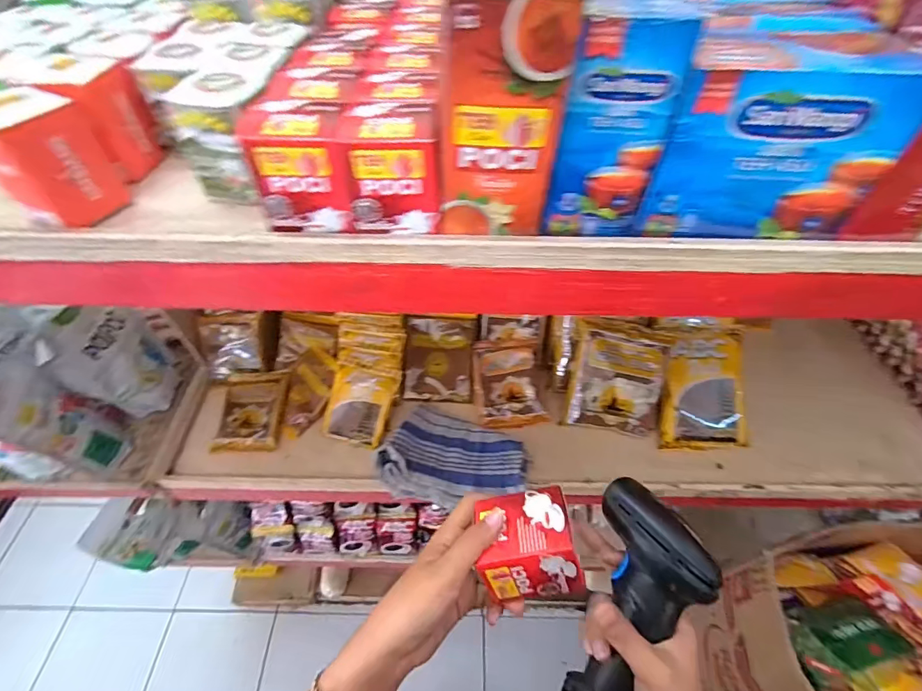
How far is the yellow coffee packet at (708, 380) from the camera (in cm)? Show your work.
Endpoints: (703, 329), (703, 450)
Actual size: about 17.6 cm
Size in pixels = 450 - 329 = 121 px
Focal length: about 440 px
Distance = focal length * actual size / size in pixels = 440 * 17.6 / 121 = 64.0 cm
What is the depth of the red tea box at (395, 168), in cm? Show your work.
Endpoints: (389, 102), (389, 234)
Actual size: about 8.5 cm
Size in pixels = 234 - 102 = 132 px
Distance = focal length * actual size / size in pixels = 440 * 8.5 / 132 = 28.3 cm
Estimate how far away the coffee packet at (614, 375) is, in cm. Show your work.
Endpoints: (623, 333), (608, 429)
Actual size: about 14.1 cm
Size in pixels = sqrt((623 - 608)^2 + (429 - 333)^2) = 97 px
Distance = focal length * actual size / size in pixels = 440 * 14.1 / 97 = 64.0 cm
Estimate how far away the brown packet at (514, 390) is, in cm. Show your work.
Endpoints: (510, 341), (510, 428)
Actual size: about 13.5 cm
Size in pixels = 428 - 341 = 87 px
Distance = focal length * actual size / size in pixels = 440 * 13.5 / 87 = 68.3 cm
